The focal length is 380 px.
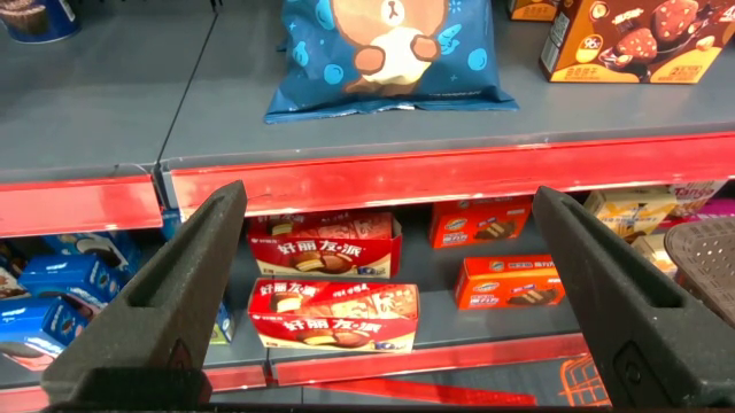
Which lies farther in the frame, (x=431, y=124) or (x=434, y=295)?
(x=434, y=295)

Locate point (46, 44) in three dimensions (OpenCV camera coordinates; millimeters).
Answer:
(-326, -163, 380)

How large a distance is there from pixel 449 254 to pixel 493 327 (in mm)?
143

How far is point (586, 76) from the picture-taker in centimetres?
31.8

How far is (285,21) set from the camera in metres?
0.267

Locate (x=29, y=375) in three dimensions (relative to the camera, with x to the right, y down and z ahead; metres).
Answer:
(-0.485, 0.250, 0.537)

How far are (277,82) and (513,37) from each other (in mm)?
245

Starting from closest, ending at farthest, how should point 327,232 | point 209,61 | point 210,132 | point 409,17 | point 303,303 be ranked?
point 409,17 → point 210,132 → point 209,61 → point 303,303 → point 327,232

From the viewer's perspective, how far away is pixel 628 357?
77 millimetres

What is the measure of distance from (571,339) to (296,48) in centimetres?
58.2

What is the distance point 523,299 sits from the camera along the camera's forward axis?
0.588 m

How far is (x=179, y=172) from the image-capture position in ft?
0.850

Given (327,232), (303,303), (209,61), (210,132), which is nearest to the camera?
(210,132)

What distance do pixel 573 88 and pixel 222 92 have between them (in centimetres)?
30.1

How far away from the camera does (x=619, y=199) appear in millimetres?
568

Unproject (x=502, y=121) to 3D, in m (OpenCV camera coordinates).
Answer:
(0.106, -0.064, 0.289)

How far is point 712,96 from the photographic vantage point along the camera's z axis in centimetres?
30.7

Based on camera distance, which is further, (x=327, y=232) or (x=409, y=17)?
(x=327, y=232)

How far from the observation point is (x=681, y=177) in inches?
11.47

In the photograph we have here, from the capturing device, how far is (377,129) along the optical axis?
282mm

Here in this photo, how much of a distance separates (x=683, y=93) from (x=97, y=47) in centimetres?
54.7

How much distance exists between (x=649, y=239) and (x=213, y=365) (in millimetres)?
698

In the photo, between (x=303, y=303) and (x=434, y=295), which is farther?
(x=434, y=295)
